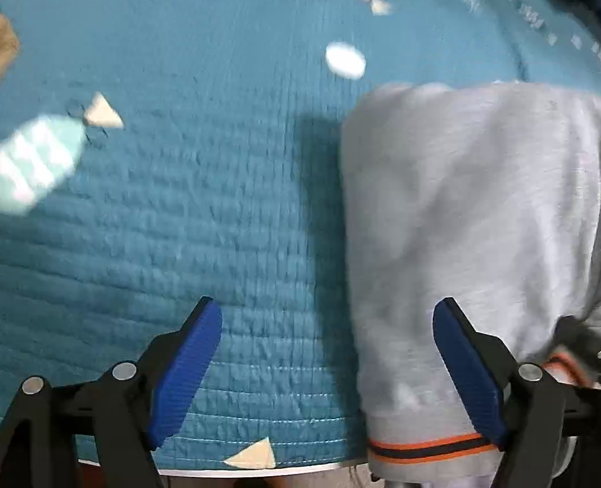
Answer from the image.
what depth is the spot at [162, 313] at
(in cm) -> Around 19.6 centimetres
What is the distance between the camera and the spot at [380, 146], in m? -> Around 0.204 metres
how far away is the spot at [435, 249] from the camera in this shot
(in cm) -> Around 18.2 centimetres
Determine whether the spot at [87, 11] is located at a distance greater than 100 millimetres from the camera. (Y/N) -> Y
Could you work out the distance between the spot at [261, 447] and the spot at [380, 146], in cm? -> Around 20.5 centimetres
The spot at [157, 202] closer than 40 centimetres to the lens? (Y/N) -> Y
